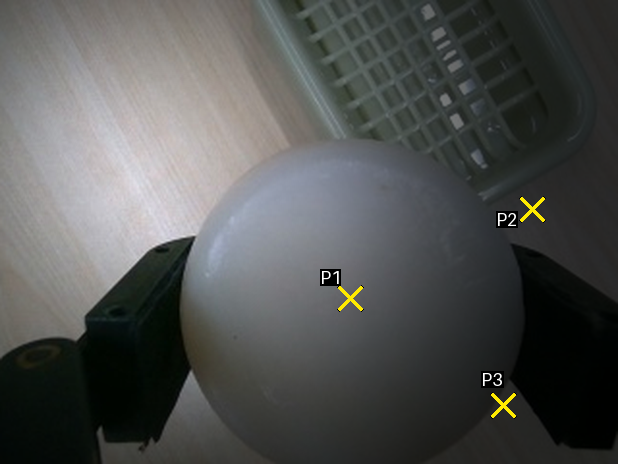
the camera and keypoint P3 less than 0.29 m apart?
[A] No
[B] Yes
B
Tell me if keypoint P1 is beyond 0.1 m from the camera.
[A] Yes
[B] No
B
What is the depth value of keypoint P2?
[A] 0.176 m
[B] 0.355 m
A
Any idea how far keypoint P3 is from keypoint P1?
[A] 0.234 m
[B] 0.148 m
B
